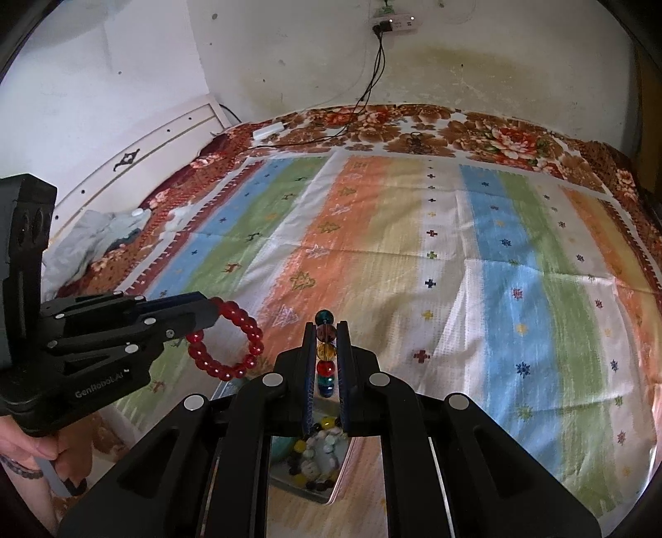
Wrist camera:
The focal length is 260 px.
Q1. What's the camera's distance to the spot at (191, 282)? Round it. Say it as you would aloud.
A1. seventeen inches

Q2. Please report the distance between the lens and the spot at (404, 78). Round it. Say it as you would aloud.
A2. thirty inches

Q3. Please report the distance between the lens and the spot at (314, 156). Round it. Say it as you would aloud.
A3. thirty inches

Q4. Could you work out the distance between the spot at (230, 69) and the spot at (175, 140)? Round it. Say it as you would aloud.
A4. eighteen inches

